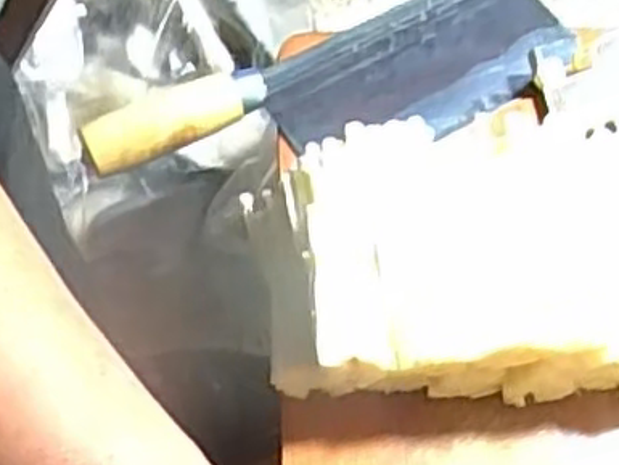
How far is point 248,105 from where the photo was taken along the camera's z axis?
0.534m

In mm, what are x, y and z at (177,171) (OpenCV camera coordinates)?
(-90, -41, 683)

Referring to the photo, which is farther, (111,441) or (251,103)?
(251,103)

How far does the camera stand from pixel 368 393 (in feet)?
1.469

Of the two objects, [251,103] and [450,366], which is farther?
[251,103]

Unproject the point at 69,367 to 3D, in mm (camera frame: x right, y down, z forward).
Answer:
(-51, 29, 210)

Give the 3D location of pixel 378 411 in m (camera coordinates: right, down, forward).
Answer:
(0.031, 0.080, 0.446)

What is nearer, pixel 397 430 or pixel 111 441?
pixel 111 441

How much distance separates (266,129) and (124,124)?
0.552 feet

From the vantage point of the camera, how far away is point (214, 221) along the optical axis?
2.133 feet

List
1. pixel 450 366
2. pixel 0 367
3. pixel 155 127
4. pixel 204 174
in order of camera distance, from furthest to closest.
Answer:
pixel 204 174 → pixel 155 127 → pixel 450 366 → pixel 0 367

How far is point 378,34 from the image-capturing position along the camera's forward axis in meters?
0.562

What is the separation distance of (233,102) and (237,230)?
0.139 meters

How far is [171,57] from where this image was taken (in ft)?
2.233

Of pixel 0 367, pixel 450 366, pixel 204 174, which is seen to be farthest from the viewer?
pixel 204 174

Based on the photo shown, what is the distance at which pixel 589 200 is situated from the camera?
1.479 feet

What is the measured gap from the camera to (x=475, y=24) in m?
0.572

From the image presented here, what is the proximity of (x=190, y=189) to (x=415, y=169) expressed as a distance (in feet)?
0.880

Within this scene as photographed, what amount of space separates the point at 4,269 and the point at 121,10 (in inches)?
22.25

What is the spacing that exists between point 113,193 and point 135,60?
0.092 m

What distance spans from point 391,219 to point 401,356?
0.066 m

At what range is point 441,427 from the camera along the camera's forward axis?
0.442 m

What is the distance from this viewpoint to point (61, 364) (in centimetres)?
20.9
